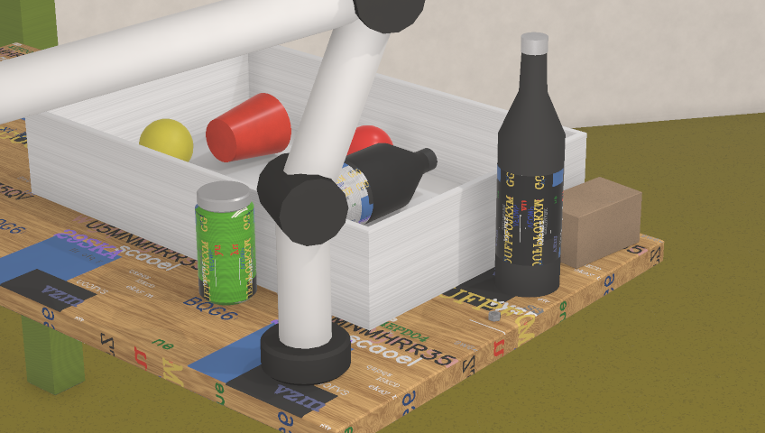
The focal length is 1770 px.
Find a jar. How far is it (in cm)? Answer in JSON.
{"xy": [225, 243], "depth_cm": 197.7}
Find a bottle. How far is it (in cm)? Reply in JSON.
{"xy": [529, 182], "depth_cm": 197.4}
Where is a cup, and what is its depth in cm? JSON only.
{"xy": [250, 130], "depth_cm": 236.1}
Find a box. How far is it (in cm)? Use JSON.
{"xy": [598, 221], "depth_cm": 210.1}
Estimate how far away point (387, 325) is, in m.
1.967
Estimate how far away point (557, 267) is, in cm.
203.5
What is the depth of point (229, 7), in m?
1.679
